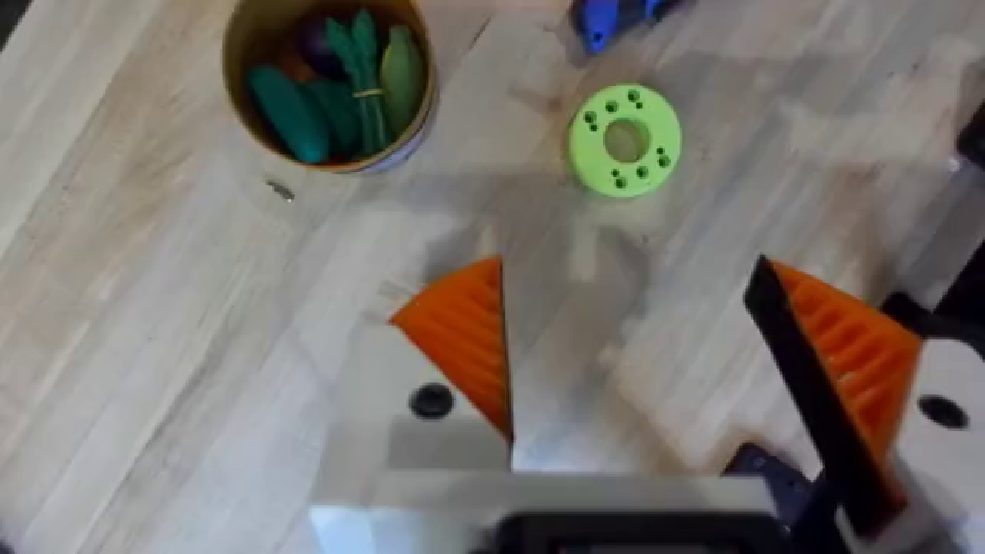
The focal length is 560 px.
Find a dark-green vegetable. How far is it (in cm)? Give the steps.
Position in the image: (285, 111)
Opposite edges: (258, 66), (324, 159)
Span in the image = √((324 − 258)² + (159 − 66)²) = 114 px
True span ≈ 7.8 cm
Depth = focal length × true span / span in the image = 560 × 7.8 / 114 = 38.3 cm
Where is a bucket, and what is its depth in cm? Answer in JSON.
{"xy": [328, 77], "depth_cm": 43.2}
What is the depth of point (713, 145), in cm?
47.1
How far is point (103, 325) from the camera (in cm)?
48.1
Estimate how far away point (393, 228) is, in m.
0.476
